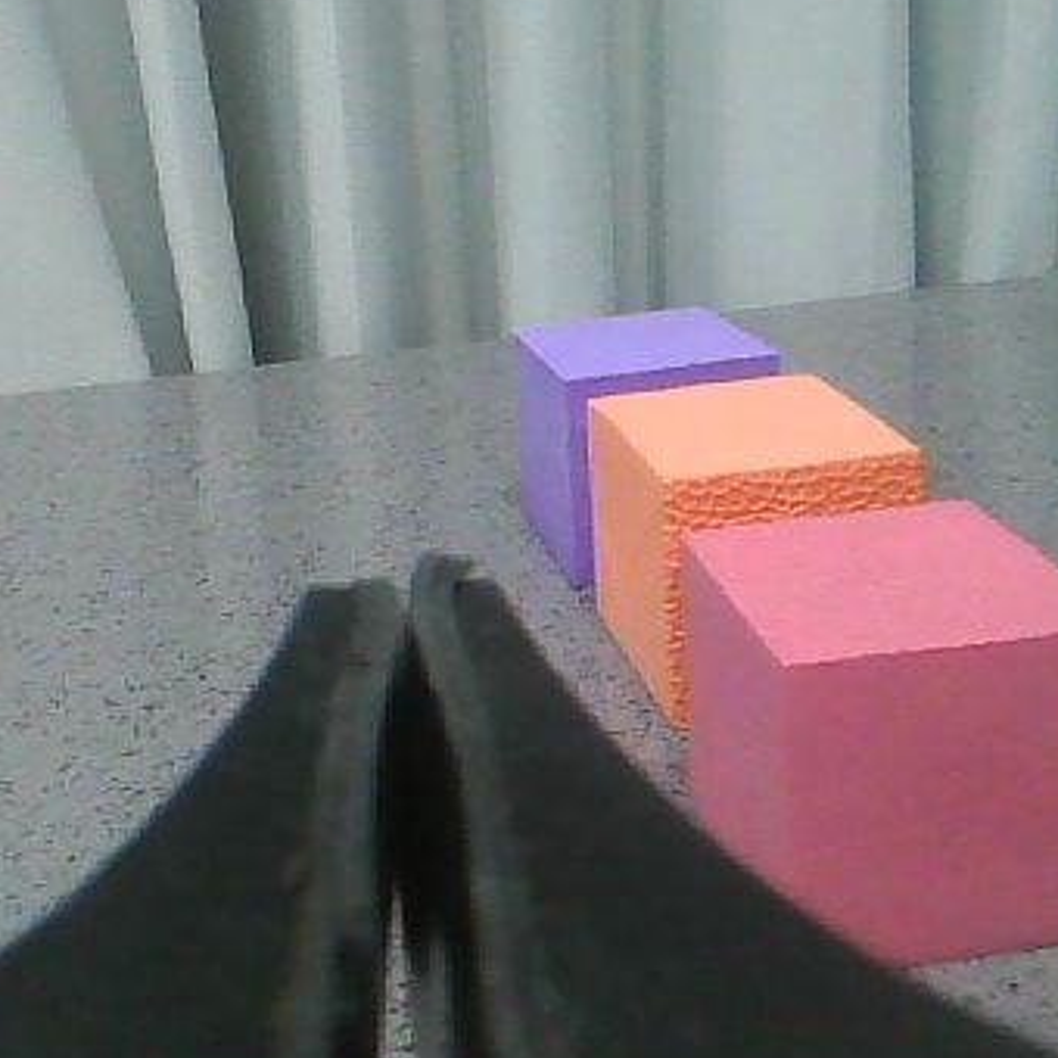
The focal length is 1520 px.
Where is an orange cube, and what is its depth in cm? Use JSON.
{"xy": [757, 446], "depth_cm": 34.4}
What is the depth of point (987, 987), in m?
0.25
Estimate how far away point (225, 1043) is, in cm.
6.1
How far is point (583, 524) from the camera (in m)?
0.42
